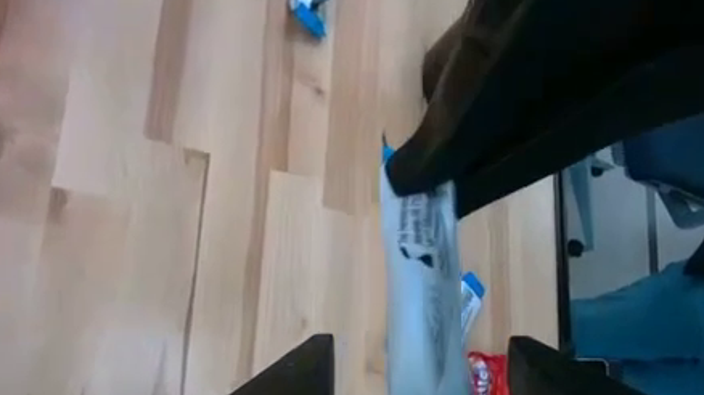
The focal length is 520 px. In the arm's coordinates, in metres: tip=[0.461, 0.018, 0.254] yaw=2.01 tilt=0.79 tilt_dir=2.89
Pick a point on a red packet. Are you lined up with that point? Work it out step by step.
Red packet: at (487, 363)
Where the gripper would land if lowered vertically: (172, 378)
Gap right in the image ~ 0.257 m
Gap up in the image ~ 0.015 m
Image right, in the arm's axes = (cos(yaw), sin(yaw)) = (cos(2.01), sin(2.01)) = (-0.425, 0.905)
Image up, in the arm's axes = (-sin(yaw), cos(yaw)) = (-0.905, -0.425)
Move = gap right * image right + gap up * image up = 0.257 * (-0.425, 0.905) + 0.015 * (-0.905, -0.425) = (-0.123, 0.226) m
New position = tip + move = (0.461, 0.018) + (-0.123, 0.226) = (0.338, 0.244) m
Length of the move = sqrt((-0.123)**2 + 0.226**2) = 0.257 m
Lined up (within 0.02 m)? 0.257 >= 0.02, so no
